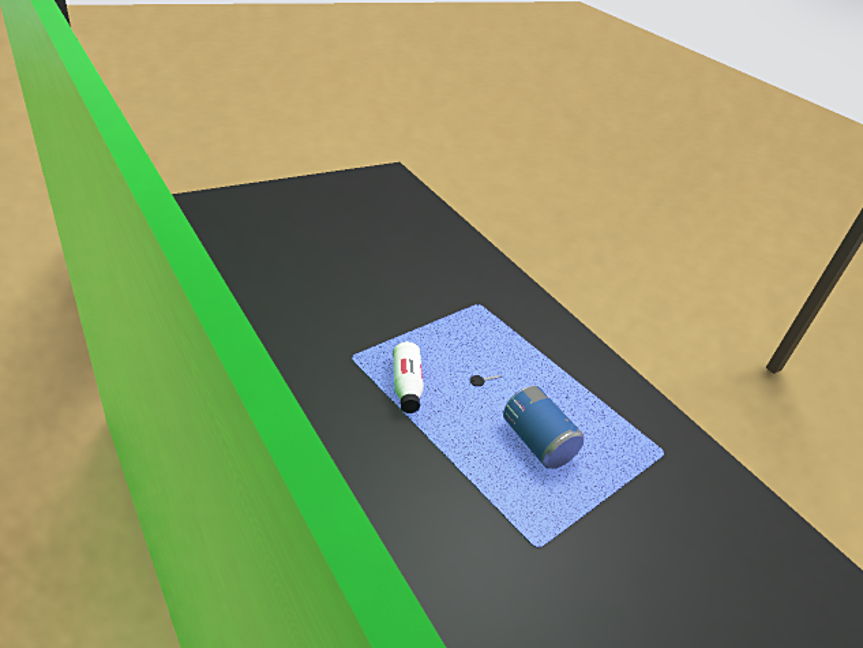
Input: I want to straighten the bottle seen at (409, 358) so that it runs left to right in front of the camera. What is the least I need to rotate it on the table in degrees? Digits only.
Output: 85
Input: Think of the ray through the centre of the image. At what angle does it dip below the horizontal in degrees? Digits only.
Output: 38
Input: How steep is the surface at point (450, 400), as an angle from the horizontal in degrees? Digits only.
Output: 0
